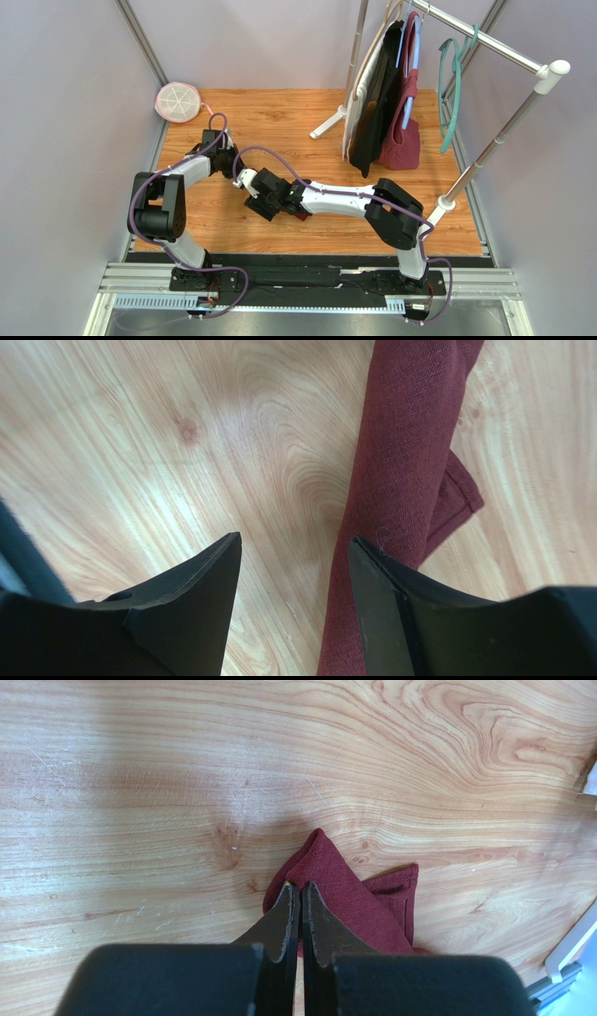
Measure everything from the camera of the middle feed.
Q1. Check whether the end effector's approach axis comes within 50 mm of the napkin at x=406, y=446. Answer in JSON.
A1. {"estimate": false}

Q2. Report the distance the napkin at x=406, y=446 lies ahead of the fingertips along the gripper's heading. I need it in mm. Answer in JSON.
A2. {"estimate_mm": 47}

